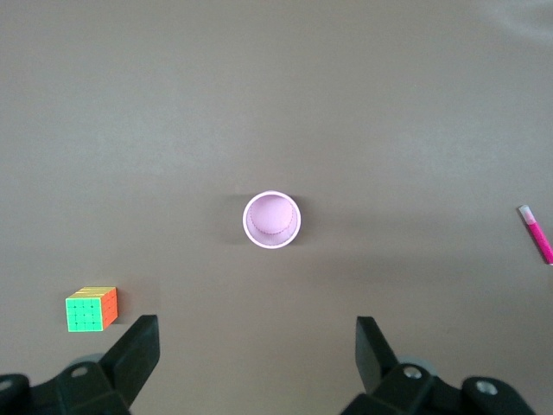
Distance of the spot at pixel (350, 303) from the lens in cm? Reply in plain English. That's 64.1 cm.
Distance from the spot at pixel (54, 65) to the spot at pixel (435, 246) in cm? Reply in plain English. It's about 76.1 cm.
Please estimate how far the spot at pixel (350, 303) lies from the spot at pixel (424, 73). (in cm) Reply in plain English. That's roughly 44.4 cm.
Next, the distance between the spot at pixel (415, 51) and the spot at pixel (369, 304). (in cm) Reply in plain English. roughly 47.2 cm
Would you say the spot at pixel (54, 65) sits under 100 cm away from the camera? Yes
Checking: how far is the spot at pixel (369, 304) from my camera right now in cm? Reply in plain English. Depth: 64.2 cm.
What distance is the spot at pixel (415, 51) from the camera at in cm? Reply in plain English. The camera is 59.3 cm from the spot at pixel (415, 51).
